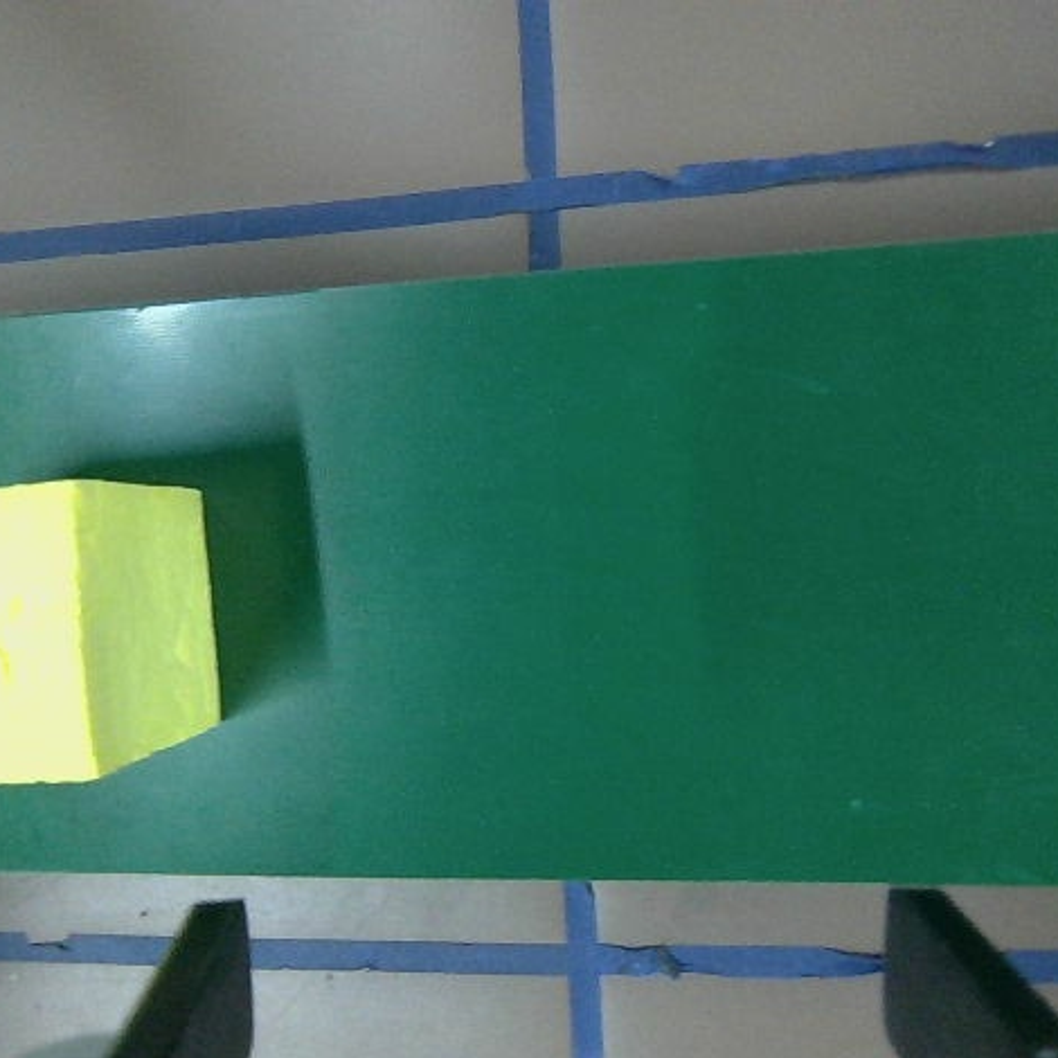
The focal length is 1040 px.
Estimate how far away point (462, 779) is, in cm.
25.3
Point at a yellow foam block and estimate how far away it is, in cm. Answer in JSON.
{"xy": [39, 647], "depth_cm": 21.7}
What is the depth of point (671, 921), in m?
0.314
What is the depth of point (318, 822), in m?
0.260
